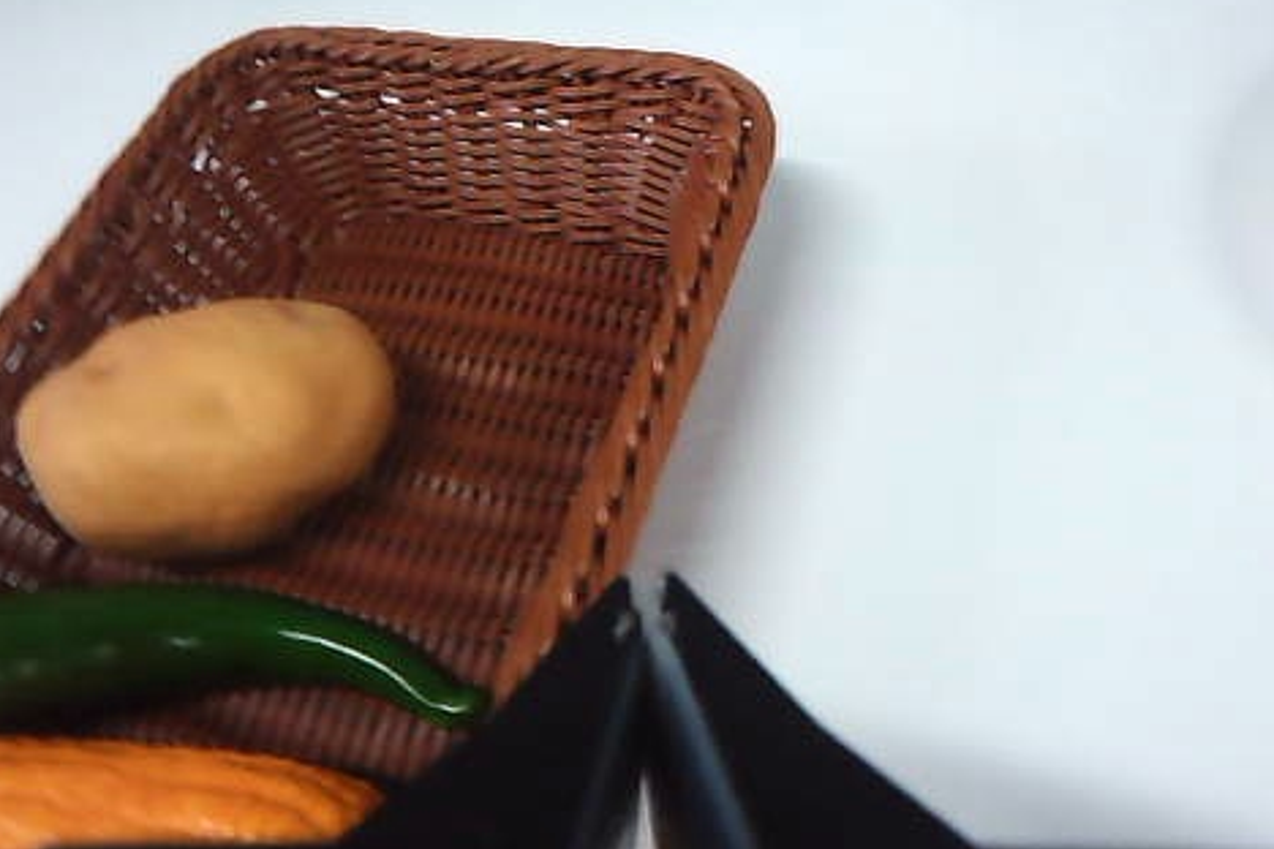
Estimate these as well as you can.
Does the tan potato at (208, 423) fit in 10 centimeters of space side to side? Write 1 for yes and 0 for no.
1
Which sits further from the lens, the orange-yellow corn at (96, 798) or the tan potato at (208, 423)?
Between the tan potato at (208, 423) and the orange-yellow corn at (96, 798), the one lying at greater depth is the tan potato.
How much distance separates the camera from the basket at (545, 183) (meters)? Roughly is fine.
The distance from the camera to the basket at (545, 183) is 0.39 meters.
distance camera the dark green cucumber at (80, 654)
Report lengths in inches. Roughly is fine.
Along the camera's viewing axis, the dark green cucumber at (80, 654) is 11 inches out.
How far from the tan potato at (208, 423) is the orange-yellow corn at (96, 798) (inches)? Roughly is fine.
The 3D distance between the orange-yellow corn at (96, 798) and the tan potato at (208, 423) comes to 3 inches.
